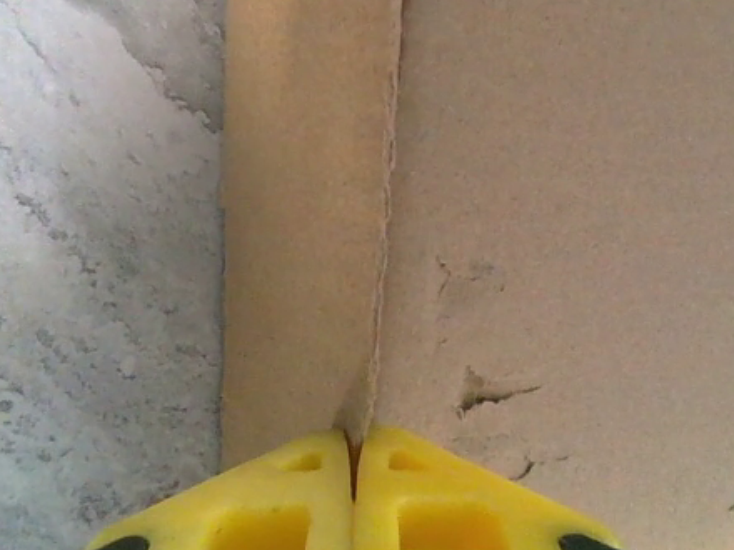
sideways and vertical correction to aim the gripper at the box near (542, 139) in cm? Just the number. Count right and down as positive.
2.7, -4.2
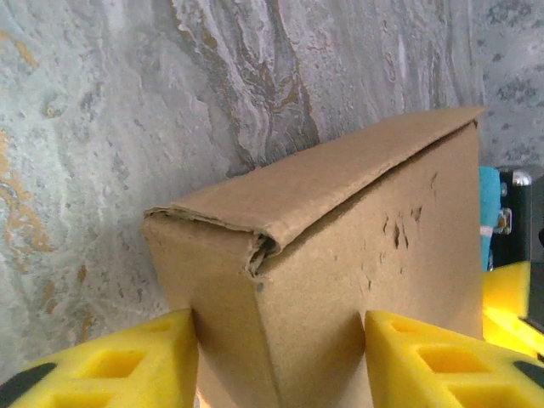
sideways and vertical correction to aim the gripper at the box near (361, 223) in cm? Just the number. Positive means right and down.
2.2, -2.7
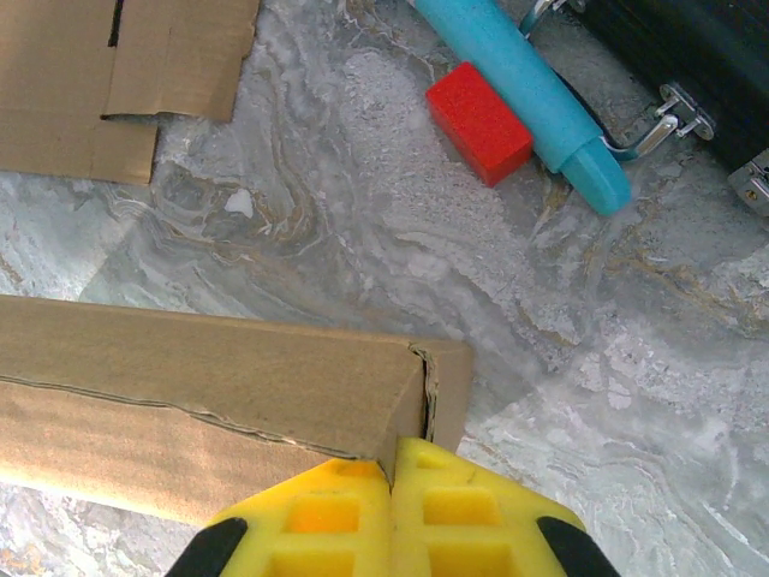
sideways and vertical correction to aim the gripper at the teal pen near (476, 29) in cm? Just the number. Count right and down as positive.
4.9, -9.2
